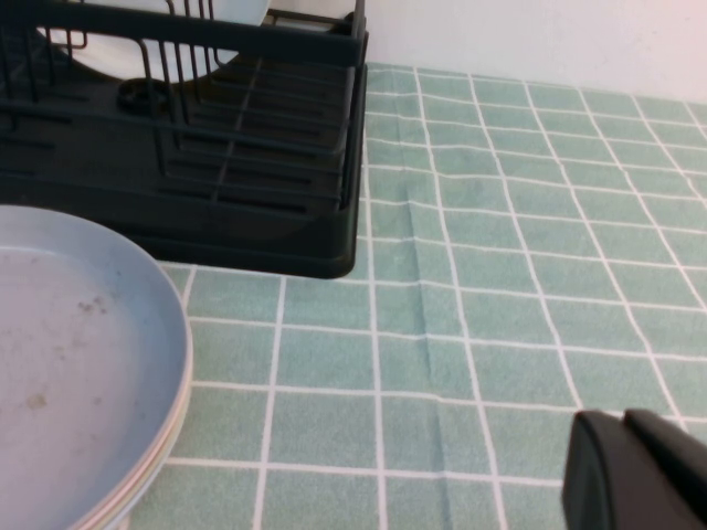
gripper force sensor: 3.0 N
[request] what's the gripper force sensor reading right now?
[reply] 3.0 N
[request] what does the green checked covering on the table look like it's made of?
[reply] fabric
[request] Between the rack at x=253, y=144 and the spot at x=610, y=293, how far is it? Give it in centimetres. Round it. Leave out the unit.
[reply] 24
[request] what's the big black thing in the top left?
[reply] a dish rack
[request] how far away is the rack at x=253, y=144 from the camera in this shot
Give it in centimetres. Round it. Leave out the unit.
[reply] 44
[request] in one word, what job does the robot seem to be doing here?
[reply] tidying
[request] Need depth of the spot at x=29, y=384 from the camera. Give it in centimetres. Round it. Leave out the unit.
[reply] 28
